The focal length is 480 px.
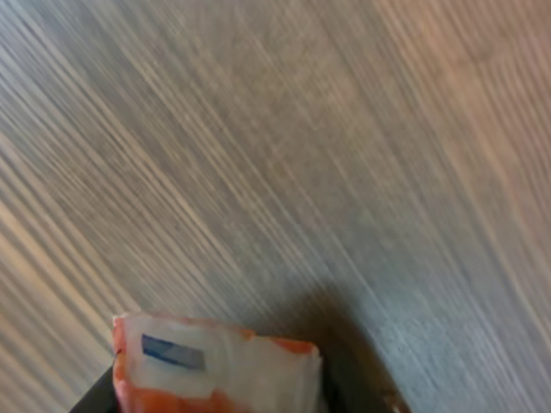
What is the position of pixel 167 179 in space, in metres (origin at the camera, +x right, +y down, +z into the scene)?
(-0.036, -0.009, 0.156)

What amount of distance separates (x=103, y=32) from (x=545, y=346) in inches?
7.98

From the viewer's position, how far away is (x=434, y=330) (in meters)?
0.191

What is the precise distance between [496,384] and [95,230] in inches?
6.78

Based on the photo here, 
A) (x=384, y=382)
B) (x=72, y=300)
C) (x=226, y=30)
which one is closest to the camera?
(x=226, y=30)

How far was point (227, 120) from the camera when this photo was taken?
0.499 ft

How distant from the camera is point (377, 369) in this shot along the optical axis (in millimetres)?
194

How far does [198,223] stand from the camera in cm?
16.3

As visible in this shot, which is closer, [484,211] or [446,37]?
[446,37]

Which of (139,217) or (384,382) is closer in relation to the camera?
(139,217)

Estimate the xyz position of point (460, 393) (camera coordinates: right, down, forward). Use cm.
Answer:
(7.7, 7.8, 20.3)

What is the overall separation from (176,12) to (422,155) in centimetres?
9.2

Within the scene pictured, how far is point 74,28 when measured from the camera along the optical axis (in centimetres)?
13.7

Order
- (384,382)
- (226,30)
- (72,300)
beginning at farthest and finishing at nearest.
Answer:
(384,382) → (72,300) → (226,30)

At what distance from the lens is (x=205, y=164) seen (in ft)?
0.511

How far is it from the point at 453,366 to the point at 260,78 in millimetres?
139

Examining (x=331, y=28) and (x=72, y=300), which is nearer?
(x=331, y=28)

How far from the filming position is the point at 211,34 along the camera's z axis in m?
0.142

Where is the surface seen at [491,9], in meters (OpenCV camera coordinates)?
(0.066, -0.061, 0.151)

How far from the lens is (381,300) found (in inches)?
7.21

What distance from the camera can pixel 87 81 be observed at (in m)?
0.142

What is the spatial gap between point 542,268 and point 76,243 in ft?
0.563
